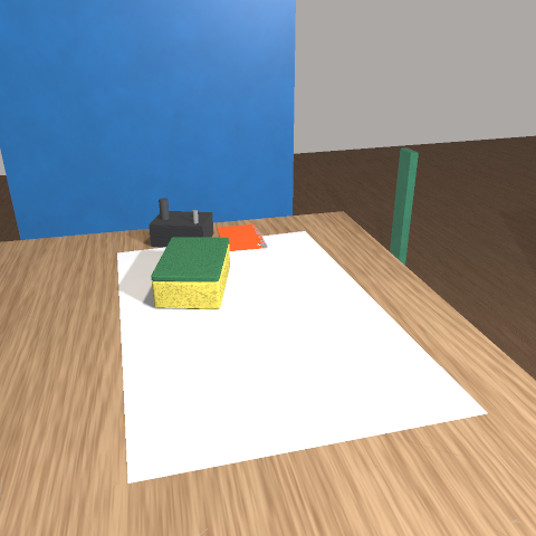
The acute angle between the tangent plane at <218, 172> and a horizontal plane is 90 degrees.
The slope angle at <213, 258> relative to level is 0 degrees.
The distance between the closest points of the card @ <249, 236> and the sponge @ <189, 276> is 0.043 meters.
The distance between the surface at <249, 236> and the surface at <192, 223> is 0.082 meters.
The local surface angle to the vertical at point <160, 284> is 0 degrees.
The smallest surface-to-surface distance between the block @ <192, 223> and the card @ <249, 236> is 0.007 meters.
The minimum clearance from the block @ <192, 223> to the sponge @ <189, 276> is 0.051 meters.
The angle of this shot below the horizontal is 25 degrees.
